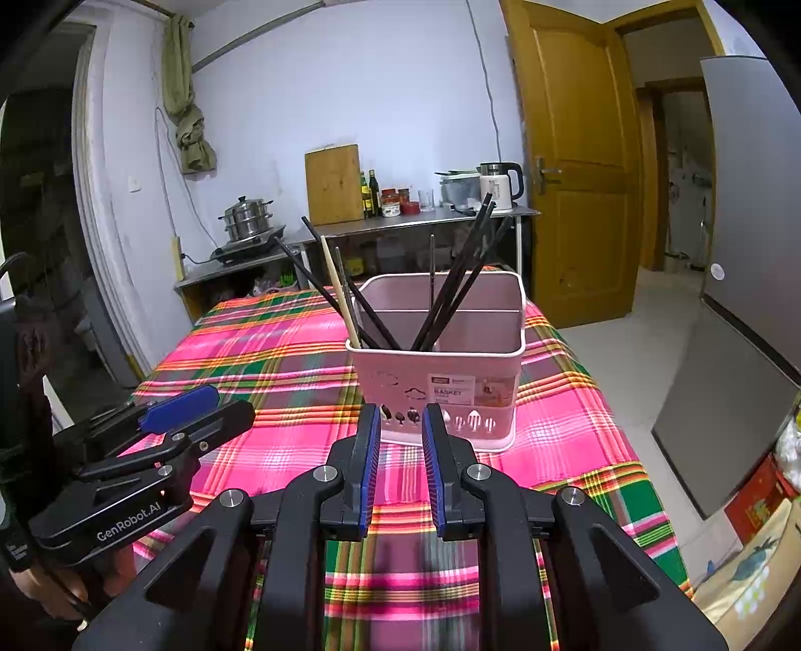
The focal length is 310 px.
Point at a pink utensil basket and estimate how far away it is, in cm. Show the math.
Location: (471, 371)
Opposite edges: (353, 361), (521, 361)
Size in the image = 521 - 353 = 168 px
True size ≈ 13.5 cm
Distance from the camera = focal length · true size / size in the image = 310 · 13.5 / 168 = 24.9 cm
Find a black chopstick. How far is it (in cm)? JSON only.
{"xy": [446, 315], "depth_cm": 23.1}
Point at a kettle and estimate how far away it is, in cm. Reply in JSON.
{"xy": [496, 179], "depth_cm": 116.8}
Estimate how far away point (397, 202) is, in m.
1.542
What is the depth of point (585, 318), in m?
1.641
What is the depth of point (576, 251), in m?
1.432
